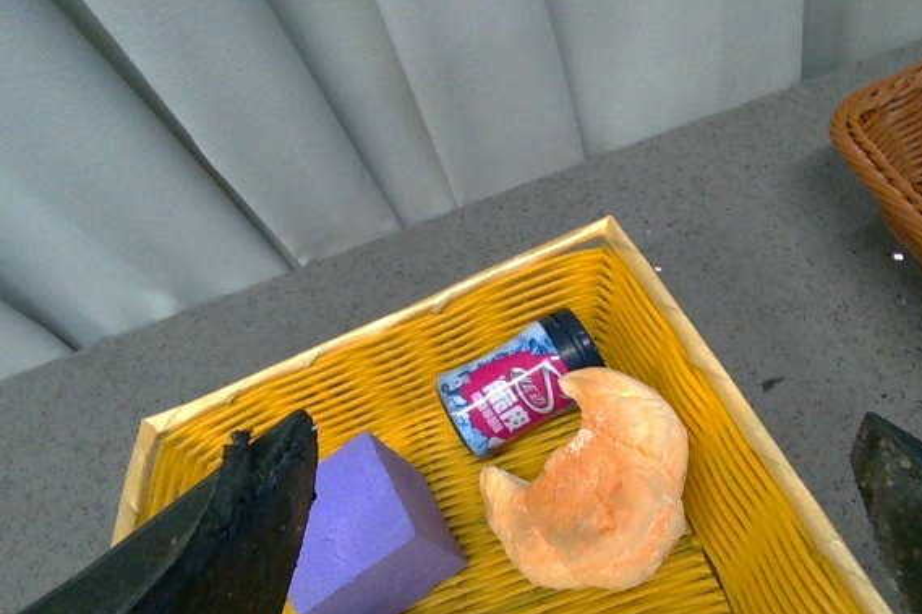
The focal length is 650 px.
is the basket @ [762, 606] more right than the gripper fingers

yes

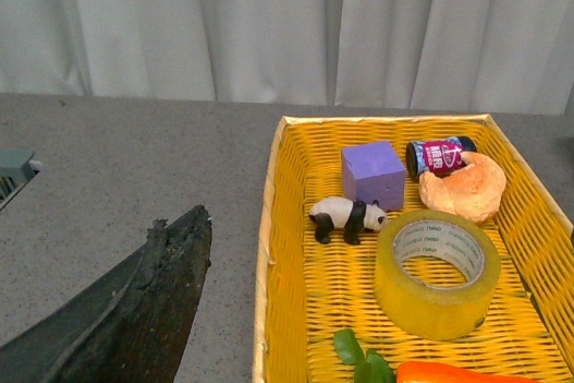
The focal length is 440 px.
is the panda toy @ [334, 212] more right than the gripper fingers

no

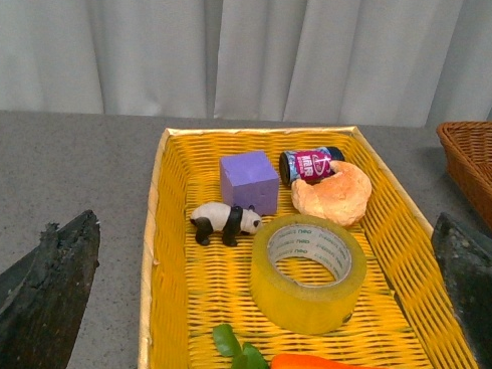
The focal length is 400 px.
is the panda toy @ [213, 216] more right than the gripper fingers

no

